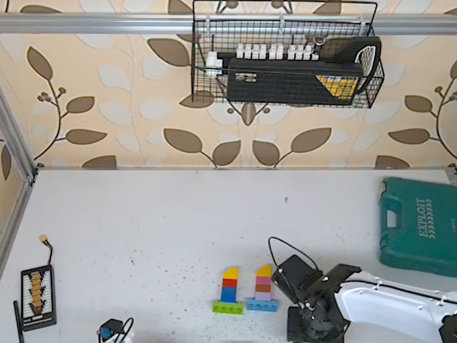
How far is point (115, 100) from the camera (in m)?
1.093
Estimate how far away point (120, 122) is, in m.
1.141
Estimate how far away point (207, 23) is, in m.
0.914
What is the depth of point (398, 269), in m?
1.020
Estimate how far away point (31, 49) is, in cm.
99.6
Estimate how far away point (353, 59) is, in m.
0.847
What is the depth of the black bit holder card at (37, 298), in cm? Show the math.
Real span ≈ 12.9 cm
Edge pixels: (37, 268), (37, 327)
Span in pixels = 327 - 268 = 59 px
Focal length ≈ 460 px
Distance = focal length * real span / span in pixels = 460 * 12.9 / 59 = 100.6 cm
